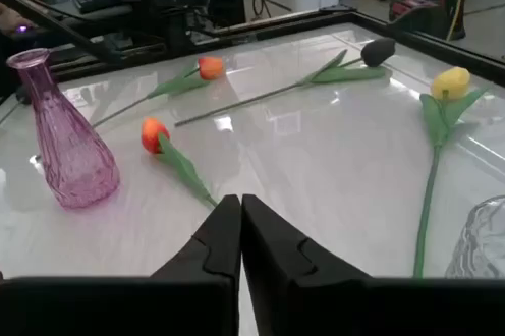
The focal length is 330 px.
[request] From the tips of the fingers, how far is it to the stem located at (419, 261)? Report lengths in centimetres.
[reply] 17.3
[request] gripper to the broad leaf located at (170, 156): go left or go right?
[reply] left
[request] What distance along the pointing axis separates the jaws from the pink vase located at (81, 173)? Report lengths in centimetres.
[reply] 19.5
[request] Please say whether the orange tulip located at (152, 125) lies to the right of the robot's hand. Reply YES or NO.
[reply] NO
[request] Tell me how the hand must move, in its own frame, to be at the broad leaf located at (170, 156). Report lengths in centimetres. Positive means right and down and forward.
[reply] -5.4, 6.7, 22.8
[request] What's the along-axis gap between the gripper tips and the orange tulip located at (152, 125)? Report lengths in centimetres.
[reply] 26.3
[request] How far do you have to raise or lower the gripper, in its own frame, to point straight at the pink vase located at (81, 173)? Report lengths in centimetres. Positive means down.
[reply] 7.3
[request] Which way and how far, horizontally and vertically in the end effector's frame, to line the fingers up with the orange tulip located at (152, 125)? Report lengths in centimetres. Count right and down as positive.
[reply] -7.7, 4.4
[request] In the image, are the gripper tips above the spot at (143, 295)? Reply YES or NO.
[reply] YES
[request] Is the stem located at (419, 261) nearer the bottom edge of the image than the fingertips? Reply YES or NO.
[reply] YES
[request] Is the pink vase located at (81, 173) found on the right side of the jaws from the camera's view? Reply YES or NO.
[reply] NO
